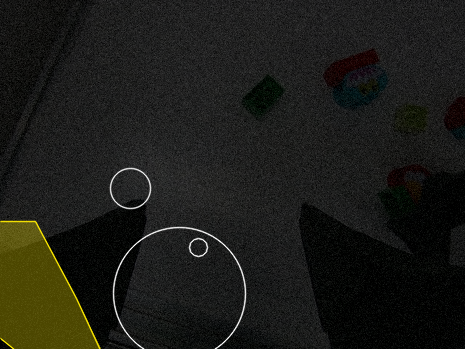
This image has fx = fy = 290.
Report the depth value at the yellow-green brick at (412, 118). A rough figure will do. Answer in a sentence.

That's 38 centimetres.

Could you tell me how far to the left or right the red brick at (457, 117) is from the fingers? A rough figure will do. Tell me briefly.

Something like 30 centimetres to the right.

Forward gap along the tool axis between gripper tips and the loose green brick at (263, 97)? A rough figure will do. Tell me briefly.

Around 22 centimetres to go.

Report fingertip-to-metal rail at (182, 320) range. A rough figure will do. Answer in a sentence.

The fingertips are 26 centimetres from the metal rail at (182, 320).

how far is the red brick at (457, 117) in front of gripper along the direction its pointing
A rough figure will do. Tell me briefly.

Approximately 22 centimetres.

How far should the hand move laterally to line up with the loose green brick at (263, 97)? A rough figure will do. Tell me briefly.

Close to 4 centimetres to the right.

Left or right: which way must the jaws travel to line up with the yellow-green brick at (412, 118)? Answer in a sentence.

I'm going with right.

